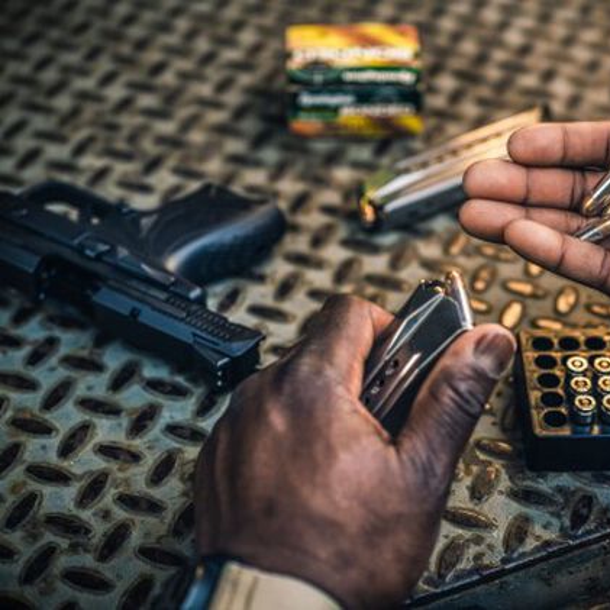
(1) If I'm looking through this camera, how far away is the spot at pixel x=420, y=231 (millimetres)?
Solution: Around 801 millimetres.
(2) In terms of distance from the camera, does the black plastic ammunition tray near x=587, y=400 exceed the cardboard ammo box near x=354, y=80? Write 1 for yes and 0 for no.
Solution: 0
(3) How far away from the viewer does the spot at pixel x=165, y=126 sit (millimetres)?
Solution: Around 855 millimetres.
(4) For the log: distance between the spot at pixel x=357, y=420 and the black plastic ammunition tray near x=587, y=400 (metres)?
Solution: Around 0.119 metres.
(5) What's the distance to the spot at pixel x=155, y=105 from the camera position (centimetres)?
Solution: Around 87.0 centimetres.
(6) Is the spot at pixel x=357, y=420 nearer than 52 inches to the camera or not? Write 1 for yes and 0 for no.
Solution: 1
